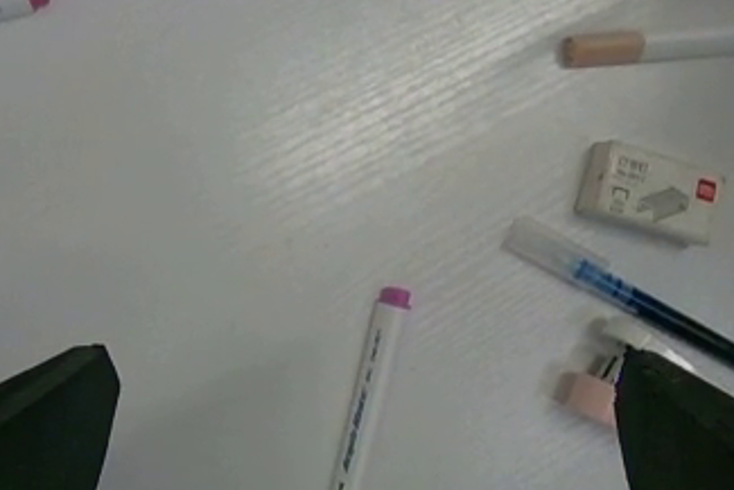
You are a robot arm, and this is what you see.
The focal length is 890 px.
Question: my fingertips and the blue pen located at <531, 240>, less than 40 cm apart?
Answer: Yes

